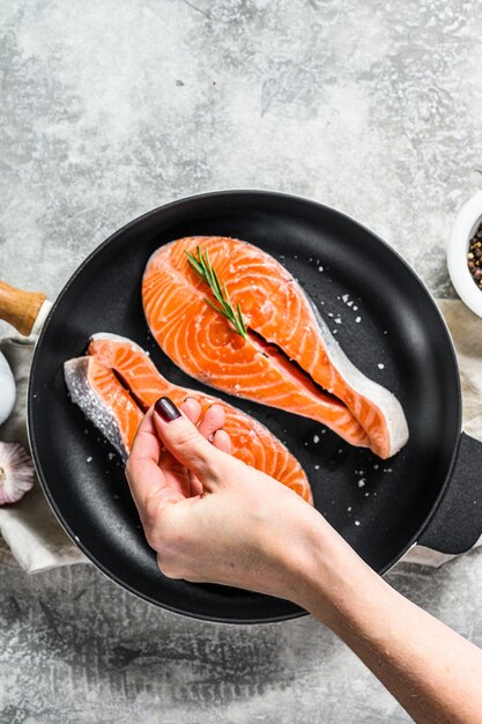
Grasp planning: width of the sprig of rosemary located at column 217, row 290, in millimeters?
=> 15 mm
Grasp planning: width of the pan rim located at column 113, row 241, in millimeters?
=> 274 mm
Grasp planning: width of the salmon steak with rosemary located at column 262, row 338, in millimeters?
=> 82 mm
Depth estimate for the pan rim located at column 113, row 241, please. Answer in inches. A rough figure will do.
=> 31 in
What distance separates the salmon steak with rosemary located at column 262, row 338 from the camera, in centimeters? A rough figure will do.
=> 80 cm
